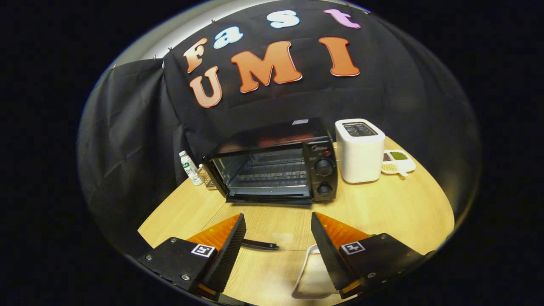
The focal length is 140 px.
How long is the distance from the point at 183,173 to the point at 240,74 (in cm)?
94.1

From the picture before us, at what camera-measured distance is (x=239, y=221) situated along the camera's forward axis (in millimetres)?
125

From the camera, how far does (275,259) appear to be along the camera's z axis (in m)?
0.221

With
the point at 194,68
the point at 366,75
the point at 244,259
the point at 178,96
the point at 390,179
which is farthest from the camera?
the point at 178,96

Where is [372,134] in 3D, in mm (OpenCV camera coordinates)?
(247, -71, 290)

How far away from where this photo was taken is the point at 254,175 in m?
0.472

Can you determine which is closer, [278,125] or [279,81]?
[278,125]

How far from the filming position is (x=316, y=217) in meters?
0.130

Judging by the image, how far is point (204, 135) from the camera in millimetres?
931

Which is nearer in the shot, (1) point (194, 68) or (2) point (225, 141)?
(2) point (225, 141)

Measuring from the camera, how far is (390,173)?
322 millimetres

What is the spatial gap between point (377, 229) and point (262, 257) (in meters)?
0.269

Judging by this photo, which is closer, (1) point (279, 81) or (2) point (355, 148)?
(2) point (355, 148)

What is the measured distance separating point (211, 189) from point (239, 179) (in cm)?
17.1

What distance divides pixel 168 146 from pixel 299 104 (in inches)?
39.43

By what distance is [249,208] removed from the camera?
391mm

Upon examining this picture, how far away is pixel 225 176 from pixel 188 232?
26.7cm

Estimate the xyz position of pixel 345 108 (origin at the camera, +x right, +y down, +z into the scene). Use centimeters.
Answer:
(34.1, -28.5, 58.9)

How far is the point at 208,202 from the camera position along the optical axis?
45.5 centimetres

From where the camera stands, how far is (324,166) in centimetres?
25.5

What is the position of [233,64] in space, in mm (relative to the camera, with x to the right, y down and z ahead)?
(-244, -612, 585)

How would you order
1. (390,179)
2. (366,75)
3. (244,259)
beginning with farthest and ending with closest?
1. (366,75)
2. (390,179)
3. (244,259)

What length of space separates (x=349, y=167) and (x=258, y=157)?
1.137ft
